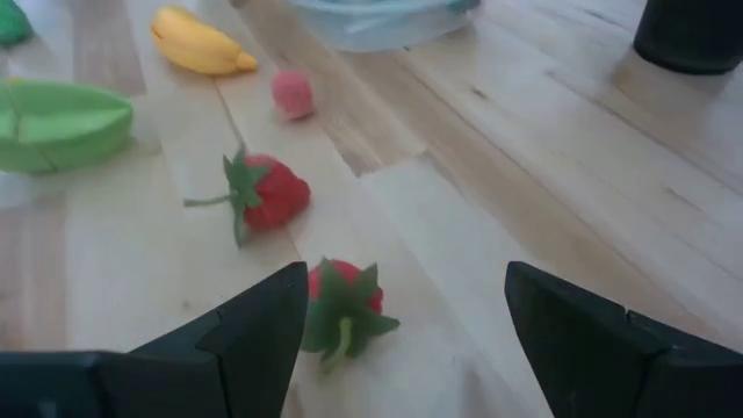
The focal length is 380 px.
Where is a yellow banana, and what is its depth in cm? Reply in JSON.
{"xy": [192, 44], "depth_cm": 24.8}
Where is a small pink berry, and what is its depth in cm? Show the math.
Pixel: (290, 85)
Endpoints: (287, 70), (297, 117)
Span in pixels = √((297 − 287)² + (117 − 70)²) = 48 px
Physical span ≈ 2.7 cm
Depth = focal length × physical span / span in pixels = 380 × 2.7 / 48 = 21.4 cm
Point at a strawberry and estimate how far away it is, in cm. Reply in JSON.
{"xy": [346, 319], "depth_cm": 12.8}
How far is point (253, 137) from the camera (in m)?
0.221
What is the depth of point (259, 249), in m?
0.170
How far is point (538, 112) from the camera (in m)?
0.228
